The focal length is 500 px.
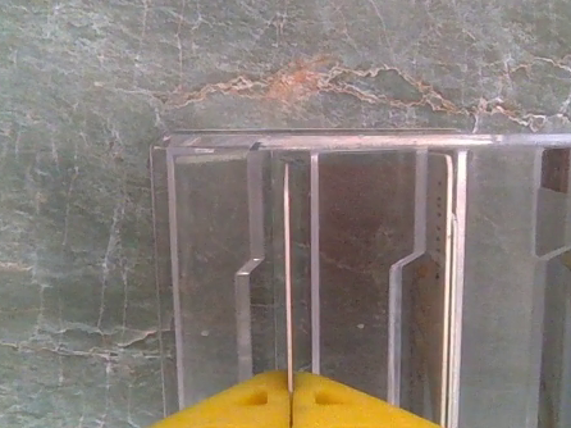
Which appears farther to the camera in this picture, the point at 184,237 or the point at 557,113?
the point at 557,113

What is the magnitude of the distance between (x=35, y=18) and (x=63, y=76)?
1.5 centimetres

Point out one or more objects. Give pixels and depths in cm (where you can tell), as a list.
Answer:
- clear slotted stand (211, 264)
- thin sheet (288, 277): 14.9 cm

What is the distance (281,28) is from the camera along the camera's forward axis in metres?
0.139

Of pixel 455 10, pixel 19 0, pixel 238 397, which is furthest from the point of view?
pixel 455 10

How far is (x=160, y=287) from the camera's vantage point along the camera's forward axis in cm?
13.9

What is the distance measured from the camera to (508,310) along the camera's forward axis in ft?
0.564

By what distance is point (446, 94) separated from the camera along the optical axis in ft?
0.509

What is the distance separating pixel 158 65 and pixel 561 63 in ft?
0.431

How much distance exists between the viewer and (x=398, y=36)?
149mm

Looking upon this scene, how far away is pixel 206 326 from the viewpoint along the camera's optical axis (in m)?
0.144

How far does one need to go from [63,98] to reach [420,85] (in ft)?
0.333

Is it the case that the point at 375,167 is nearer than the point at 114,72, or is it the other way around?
the point at 114,72

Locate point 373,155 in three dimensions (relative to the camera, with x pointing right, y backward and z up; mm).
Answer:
(27, -152, 18)

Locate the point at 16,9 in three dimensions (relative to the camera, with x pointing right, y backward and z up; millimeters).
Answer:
(-66, -121, 50)

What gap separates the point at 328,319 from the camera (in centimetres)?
15.5

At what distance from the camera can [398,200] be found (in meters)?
0.156

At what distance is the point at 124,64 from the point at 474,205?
0.377ft
